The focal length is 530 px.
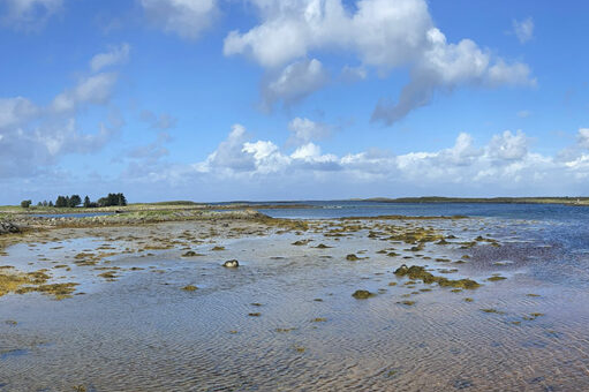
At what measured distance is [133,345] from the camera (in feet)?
53.8

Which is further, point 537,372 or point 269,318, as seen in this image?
point 269,318

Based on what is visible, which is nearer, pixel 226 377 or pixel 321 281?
pixel 226 377

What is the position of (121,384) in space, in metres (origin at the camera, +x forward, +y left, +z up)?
(12.76, 4.14, -4.59)

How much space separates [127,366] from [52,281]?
17633mm

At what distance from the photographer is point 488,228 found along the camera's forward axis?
74989 mm

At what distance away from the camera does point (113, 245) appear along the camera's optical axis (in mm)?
53245

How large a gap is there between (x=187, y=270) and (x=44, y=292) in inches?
372

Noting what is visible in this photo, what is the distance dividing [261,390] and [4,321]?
12445mm

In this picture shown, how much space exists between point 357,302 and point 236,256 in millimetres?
20971

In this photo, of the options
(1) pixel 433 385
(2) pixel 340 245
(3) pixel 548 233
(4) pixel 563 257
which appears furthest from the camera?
(3) pixel 548 233

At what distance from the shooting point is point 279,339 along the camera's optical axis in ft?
54.8

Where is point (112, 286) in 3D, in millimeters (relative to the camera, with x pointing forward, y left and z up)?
(28123, 9463, -4848)

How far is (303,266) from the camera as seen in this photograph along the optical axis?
34.7 meters

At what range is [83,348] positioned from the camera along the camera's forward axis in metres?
16.1

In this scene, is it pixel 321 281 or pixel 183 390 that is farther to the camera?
pixel 321 281

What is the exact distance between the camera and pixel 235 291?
26.0 meters

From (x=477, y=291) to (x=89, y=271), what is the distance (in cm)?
2363

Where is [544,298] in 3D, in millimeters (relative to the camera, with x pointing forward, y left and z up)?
(22351, -11104, -4562)

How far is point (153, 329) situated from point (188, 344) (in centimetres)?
256

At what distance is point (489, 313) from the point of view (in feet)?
64.5

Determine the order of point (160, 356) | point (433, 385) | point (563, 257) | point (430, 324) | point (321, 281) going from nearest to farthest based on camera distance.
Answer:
point (433, 385) < point (160, 356) < point (430, 324) < point (321, 281) < point (563, 257)

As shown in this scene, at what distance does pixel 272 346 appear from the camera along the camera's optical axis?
15922mm
